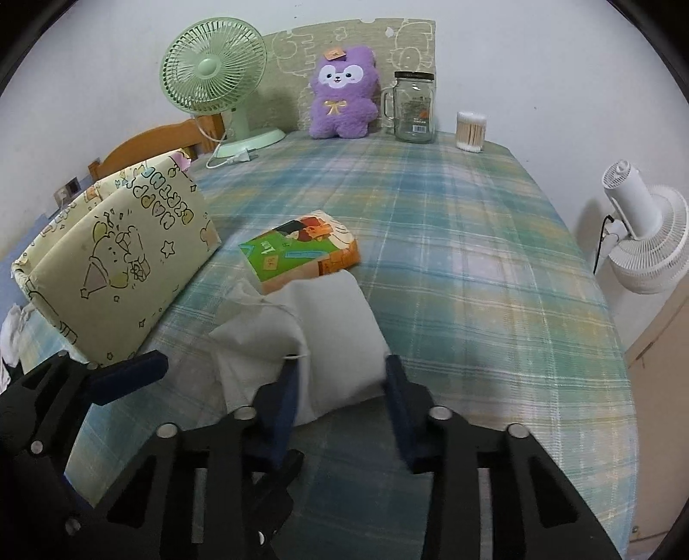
### If you stretched a string from the cream fabric bin at pixel (125, 259) straight to the colourful tissue pack at pixel (301, 247), how long would it be? Answer in a sentence.
Between the cream fabric bin at pixel (125, 259) and the colourful tissue pack at pixel (301, 247), the distance is 4.7 in.

### the purple plush at pixel (342, 97) further than 6.3 in from cam
yes

### depth from camera for pixel (436, 337)
Tell me briefly.
Pixel (436, 337) has a depth from the camera of 5.5 in.

### What's the depth of the plaid tablecloth at pixel (474, 259) in this frame? Answer in a sentence.
The plaid tablecloth at pixel (474, 259) sits 7.2 in from the camera.

### need distance the purple plush at pixel (342, 97) to the plaid tablecloth at pixel (474, 259)
Answer in a sentence.
The segment joining the purple plush at pixel (342, 97) and the plaid tablecloth at pixel (474, 259) has a length of 16.4 in.

